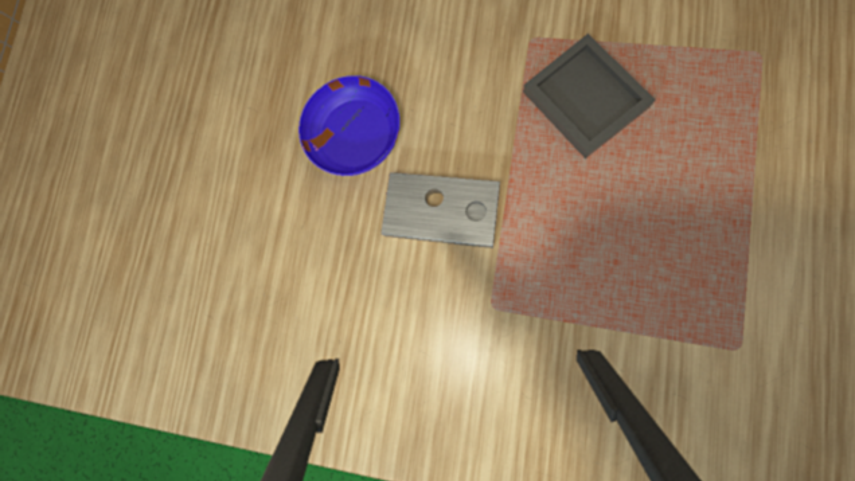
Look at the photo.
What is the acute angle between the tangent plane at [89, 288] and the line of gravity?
Roughly 90 deg

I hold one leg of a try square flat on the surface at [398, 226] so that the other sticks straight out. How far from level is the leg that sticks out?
Roughly 90 deg

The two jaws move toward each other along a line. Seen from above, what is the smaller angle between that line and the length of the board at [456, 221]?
Roughly 9 deg

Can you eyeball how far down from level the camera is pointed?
Roughly 78 deg

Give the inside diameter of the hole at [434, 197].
Roughly 0.7 inches

